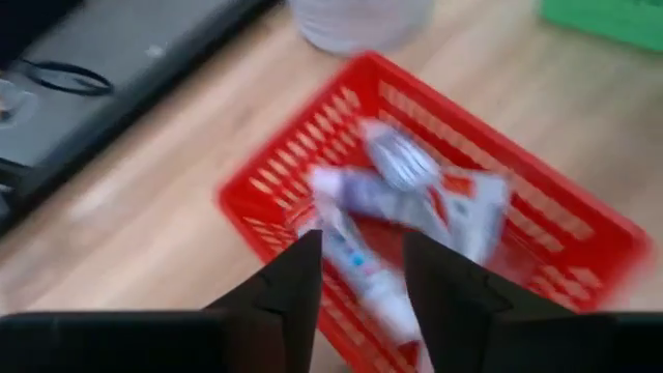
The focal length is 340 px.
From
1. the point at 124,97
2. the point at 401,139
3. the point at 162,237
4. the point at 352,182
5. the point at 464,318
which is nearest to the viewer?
the point at 464,318

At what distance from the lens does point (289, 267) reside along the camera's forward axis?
0.078m

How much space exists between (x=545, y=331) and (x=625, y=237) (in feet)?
0.372

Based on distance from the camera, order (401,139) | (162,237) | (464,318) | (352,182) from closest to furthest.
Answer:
(464,318)
(401,139)
(352,182)
(162,237)

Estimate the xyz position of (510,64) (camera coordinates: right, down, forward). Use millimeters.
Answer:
(114, -81, 215)

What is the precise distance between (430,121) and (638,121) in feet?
0.405

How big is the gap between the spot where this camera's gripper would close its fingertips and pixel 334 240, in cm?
6.4

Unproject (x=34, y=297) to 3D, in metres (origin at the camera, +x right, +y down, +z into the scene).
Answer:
(-0.214, 0.077, 0.237)

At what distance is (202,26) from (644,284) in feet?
1.097

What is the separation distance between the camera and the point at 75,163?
26.0cm

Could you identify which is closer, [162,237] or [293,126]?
[293,126]

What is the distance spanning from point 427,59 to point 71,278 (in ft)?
0.959

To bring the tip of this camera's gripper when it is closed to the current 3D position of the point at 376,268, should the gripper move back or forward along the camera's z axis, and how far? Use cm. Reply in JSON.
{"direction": "forward", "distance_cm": 5.2}

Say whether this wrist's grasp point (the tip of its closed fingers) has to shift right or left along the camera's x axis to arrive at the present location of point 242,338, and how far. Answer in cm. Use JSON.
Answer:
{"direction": "left", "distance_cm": 2.1}

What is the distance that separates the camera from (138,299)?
0.715 feet

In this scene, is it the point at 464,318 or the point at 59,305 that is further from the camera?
the point at 59,305

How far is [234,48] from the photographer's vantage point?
26.9 cm

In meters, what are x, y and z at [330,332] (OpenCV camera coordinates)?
(-0.001, 0.056, 0.133)

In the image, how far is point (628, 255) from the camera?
12.4cm

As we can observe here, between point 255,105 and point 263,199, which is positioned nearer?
point 263,199

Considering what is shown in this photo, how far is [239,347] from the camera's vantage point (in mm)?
41

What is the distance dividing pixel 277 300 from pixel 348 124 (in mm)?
147

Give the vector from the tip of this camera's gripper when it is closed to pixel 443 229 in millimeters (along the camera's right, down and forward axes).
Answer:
(41, 0, 48)

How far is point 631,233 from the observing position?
122mm

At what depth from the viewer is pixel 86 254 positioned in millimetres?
238

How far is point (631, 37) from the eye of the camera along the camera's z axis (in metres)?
0.190

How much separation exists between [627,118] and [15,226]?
1.409 feet
